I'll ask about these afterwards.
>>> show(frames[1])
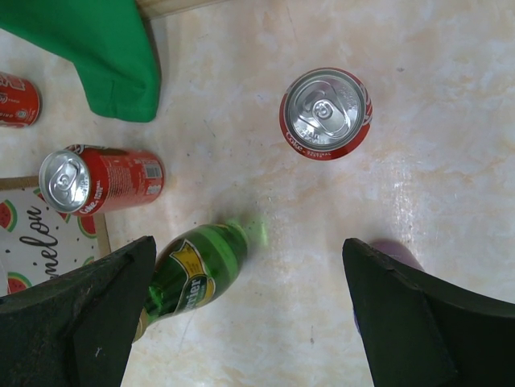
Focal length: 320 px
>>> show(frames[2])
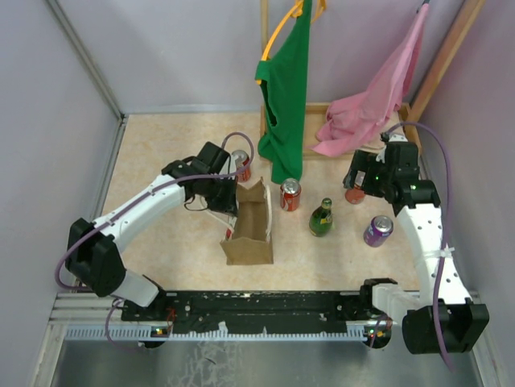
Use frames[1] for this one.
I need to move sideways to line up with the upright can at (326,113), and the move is 2.0 inches to the right.
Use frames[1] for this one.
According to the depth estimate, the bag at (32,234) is 11.9 inches from the camera.
